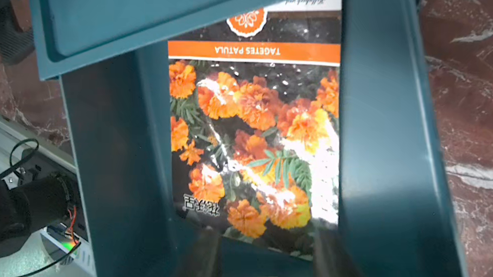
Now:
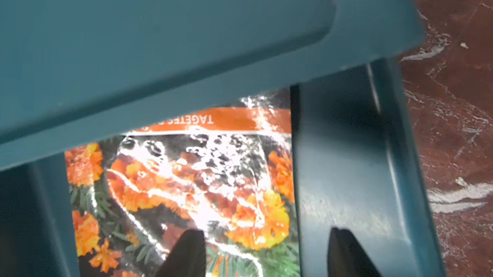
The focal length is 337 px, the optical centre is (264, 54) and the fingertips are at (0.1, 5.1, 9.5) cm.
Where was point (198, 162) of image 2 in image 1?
[266, 85]
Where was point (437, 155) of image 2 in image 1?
[481, 132]
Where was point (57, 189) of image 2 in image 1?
[160, 100]
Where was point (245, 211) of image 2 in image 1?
[299, 124]
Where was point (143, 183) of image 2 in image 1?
[224, 97]
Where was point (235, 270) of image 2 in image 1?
[287, 171]
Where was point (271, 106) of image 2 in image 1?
[324, 42]
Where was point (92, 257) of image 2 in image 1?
[181, 153]
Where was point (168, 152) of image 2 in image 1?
[244, 75]
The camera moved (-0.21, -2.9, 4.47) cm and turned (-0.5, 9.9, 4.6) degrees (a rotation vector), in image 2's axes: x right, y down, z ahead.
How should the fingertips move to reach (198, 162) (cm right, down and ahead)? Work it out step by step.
Match in image 1: (266, 85)
Lens distortion: small
Without the rotation = (266, 85) rotated by (0.5, -9.9, -4.6) degrees = (210, 85)
Shift in y = 85 - 162 = -77 px
Pixels from centre = 85 - 54 = 31 px
Depth = (focal length * move down - pixels from centre * move ahead) / shift = (337 * (-2.9) - 31 * 4.47) / (-77) = (-977.3 - 138.57) / (-77) = -1115.87 / (-77) = 14.5 cm
Right of the camera ≈ -2.8 cm
Down from the camera ≈ 4.4 cm
Offset = (right, down, depth) - fingertips = (-2.8, 4.4, 14.5) - (0.1, 5.1, 9.5) = (-2.9, -0.7, 5.0) cm
Would the fingertips close on that exact spot? no
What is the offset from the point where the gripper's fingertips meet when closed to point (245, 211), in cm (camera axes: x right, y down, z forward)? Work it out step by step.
Match in image 1: (299, 124)
Lens distortion: small
Without the rotation = (299, 124) rotated by (0.5, -9.9, -4.6) degrees = (246, 120)
Shift in y = 120 - 211 = -91 px
Pixels from centre = 120 - 54 = 66 px
Depth = (focal length * move down - pixels from centre * move ahead) / shift = (337 * (-2.9) - 66 * 4.47) / (-91) = (-977.3 - 295.02) / (-91) = -1272.32 / (-91) = 14.0 cm
Right of the camera ≈ -0.8 cm
Down from the camera ≈ 6.1 cm
Offset = (right, down, depth) - fingertips = (-0.8, 6.1, 14.0) - (0.1, 5.1, 9.5) = (-0.9, 1.0, 4.5) cm
Would the fingertips close on that exact spot? no
